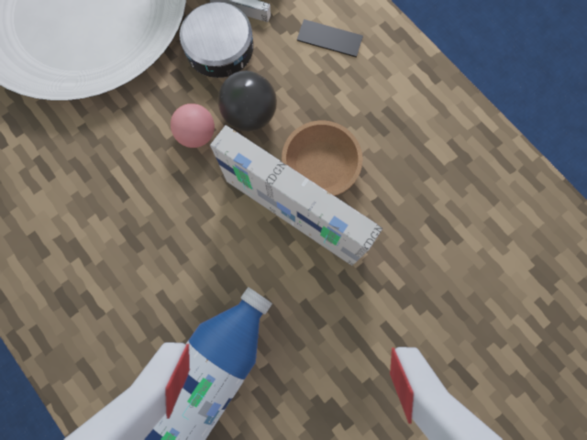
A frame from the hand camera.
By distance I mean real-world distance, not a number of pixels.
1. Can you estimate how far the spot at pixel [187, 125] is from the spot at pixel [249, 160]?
About 4.6 in
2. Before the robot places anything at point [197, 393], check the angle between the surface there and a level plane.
About 10°
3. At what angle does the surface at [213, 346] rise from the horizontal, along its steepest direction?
About 12°
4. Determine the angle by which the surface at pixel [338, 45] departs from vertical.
About 89°
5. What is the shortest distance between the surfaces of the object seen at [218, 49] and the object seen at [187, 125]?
About 2.0 in
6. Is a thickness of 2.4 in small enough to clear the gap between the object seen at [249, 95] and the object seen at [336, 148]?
No
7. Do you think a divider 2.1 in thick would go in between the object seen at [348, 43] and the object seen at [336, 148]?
Yes
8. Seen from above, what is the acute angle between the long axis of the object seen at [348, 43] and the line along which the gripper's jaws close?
About 16°
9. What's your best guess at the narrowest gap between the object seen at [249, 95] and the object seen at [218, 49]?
About 0.9 in
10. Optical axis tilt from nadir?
About 13°
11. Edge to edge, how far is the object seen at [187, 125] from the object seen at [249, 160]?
About 1.6 in
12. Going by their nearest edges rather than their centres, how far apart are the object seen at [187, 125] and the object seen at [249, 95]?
About 0.4 in
